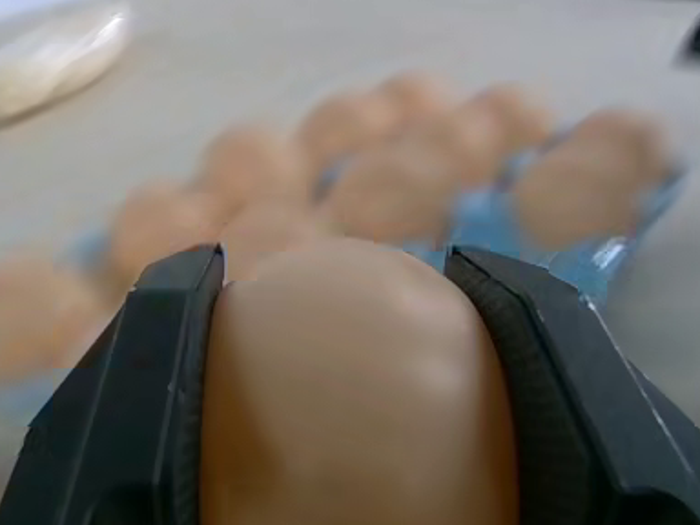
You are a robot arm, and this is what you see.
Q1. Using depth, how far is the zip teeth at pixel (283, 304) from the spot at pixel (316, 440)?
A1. no zip teeth in view

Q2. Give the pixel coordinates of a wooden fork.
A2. not in view

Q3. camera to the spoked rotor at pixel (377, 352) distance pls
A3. no spoked rotor in this image

